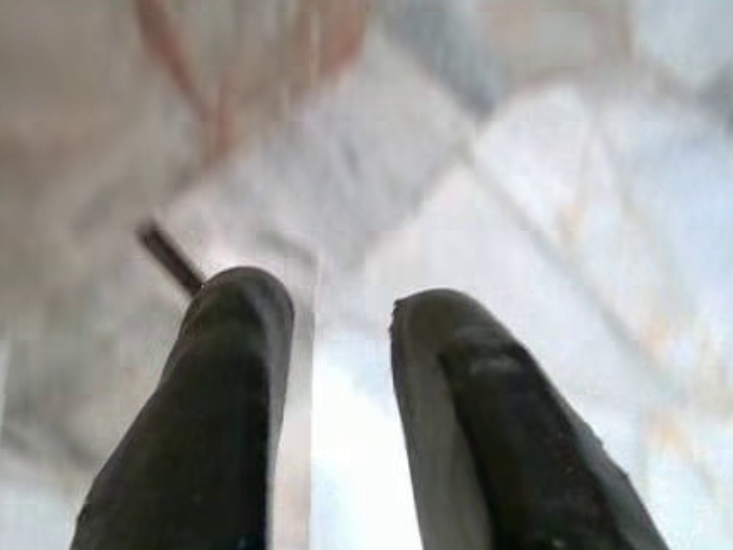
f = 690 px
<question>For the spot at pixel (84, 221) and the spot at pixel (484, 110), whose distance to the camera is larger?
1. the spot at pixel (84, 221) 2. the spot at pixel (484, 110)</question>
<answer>2</answer>
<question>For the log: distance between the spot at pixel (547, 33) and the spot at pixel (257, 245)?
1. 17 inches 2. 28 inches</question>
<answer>1</answer>
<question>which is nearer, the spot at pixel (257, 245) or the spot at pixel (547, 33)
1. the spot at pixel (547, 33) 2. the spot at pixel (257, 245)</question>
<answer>2</answer>
